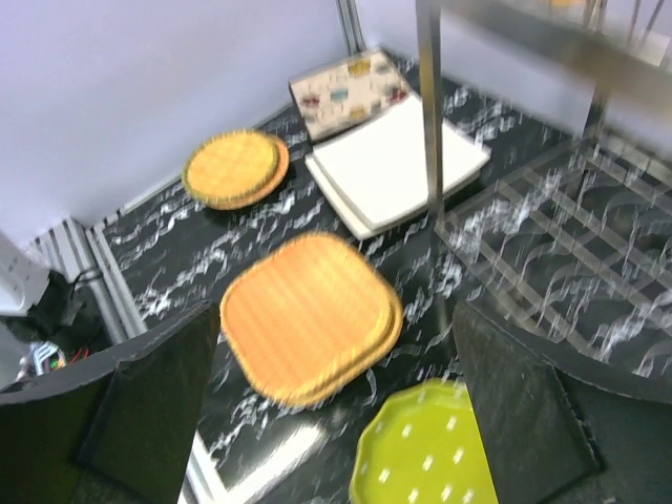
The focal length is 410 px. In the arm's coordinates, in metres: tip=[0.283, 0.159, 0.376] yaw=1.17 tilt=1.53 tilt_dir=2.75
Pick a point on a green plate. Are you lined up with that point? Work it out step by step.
Green plate: at (421, 456)
Going straight down, the gripper lands at: (410, 477)
Gap right in the picture ≈ 0.014 m
Gap up in the picture ≈ 0.020 m
Picture right, in the arm's axes = (cos(yaw), sin(yaw)) = (cos(1.17), sin(1.17)) = (0.390, 0.921)
Picture up, in the arm's axes = (-sin(yaw), cos(yaw)) = (-0.921, 0.390)
Move = gap right × picture right + gap up × picture up = 0.014 × (0.390, 0.921) + 0.020 × (-0.921, 0.390) = (-0.013, 0.021) m
New position = tip + move = (0.283, 0.159) + (-0.013, 0.021) = (0.270, 0.180) m
Distance to move = √((-0.013)² + 0.021²) = 0.025 m
Lined up (within 0.02 m)? 0.025 ≥ 0.02, so no
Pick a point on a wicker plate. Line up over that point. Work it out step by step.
Wicker plate: at (311, 315)
Going straight down, the gripper lands at: (410, 477)
Gap right in the picture ≈ -0.108 m
Gap up in the picture ≈ 0.193 m
Picture right, in the arm's axes = (cos(yaw), sin(yaw)) = (cos(1.17), sin(1.17)) = (0.390, 0.921)
Picture up, in the arm's axes = (-sin(yaw), cos(yaw)) = (-0.921, 0.390)
Move = gap right × picture right + gap up × picture up = -0.108 × (0.390, 0.921) + 0.193 × (-0.921, 0.390) = (-0.220, -0.024) m
New position = tip + move = (0.283, 0.159) + (-0.220, -0.024) = (0.063, 0.135) m
Distance to move = √((-0.220)² + (-0.024)²) = 0.221 m
Lined up before the move (within 0.02 m)? 0.221 ≥ 0.02, so no
